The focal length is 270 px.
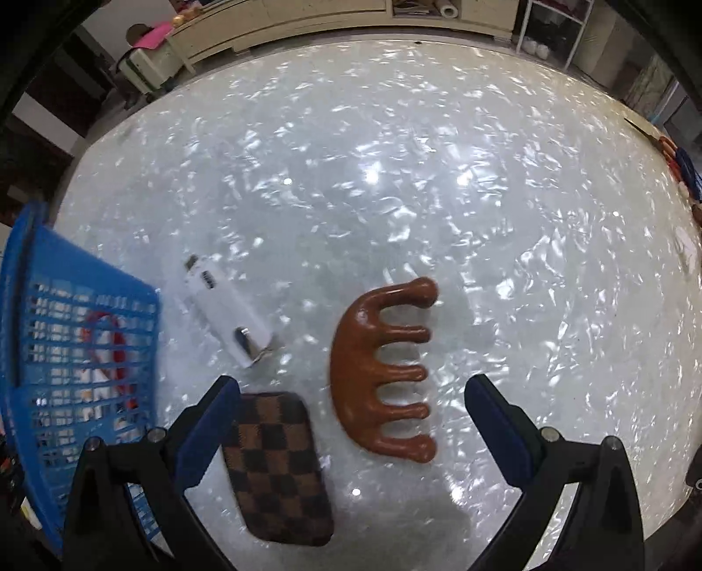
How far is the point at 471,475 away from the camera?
28.6 cm

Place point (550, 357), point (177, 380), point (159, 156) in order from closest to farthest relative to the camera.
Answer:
point (550, 357) < point (177, 380) < point (159, 156)

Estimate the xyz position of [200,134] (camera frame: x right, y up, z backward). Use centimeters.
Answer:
(-35.7, 38.9, -46.4)

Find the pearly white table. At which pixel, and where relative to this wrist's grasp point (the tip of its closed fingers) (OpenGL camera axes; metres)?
(438, 175), offset (0.125, 0.226, -0.231)

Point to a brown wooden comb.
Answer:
(377, 374)

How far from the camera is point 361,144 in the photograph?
388 mm

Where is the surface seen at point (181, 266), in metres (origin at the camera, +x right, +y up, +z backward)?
(-0.303, 0.062, -0.402)

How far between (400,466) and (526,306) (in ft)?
0.889

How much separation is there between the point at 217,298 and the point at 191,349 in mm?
106

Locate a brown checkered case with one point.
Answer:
(278, 470)

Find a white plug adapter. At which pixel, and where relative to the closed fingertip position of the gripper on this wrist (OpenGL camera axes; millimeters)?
[228,312], offset (-174, 23, -215)

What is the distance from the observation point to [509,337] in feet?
1.024

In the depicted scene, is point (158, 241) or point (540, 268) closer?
point (540, 268)

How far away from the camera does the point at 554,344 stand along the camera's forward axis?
299mm

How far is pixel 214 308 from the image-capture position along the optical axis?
349mm

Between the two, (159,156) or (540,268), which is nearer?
(540,268)

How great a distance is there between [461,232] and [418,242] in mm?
63

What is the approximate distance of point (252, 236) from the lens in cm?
38.8

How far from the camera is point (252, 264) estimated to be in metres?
0.380

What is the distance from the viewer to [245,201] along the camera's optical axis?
0.403m

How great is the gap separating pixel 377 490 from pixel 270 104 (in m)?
0.720
